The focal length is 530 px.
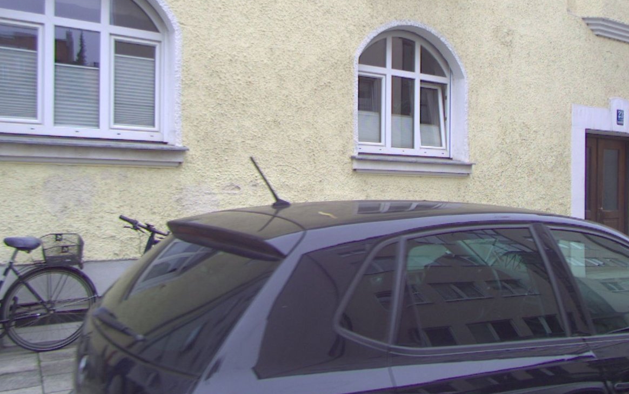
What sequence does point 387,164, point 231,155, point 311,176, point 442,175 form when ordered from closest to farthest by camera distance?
1. point 231,155
2. point 311,176
3. point 387,164
4. point 442,175

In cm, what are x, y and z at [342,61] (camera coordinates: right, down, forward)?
(33, -151, 615)

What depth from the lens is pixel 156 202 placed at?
16.8ft

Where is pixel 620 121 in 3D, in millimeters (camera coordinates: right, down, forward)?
(5103, -1207, 8779)

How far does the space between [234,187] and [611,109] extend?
664 cm

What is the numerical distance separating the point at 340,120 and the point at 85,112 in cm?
267

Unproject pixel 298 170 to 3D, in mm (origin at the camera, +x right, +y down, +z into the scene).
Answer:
(-177, -285, 5881)

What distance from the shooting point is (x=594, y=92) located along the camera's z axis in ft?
28.0

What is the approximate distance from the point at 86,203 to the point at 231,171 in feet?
4.62

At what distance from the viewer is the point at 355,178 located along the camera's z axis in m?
6.25

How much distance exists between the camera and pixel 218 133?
17.8 feet

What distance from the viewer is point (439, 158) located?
712cm

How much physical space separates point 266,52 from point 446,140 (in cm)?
289

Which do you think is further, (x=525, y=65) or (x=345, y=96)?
(x=525, y=65)

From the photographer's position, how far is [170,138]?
17.1ft

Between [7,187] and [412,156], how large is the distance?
443cm

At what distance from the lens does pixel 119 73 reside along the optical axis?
521 cm

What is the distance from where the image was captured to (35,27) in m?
4.80

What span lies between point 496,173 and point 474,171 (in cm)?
42

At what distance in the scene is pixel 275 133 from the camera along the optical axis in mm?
5693

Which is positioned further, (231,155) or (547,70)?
(547,70)

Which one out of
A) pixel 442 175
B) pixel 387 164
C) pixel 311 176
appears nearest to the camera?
pixel 311 176
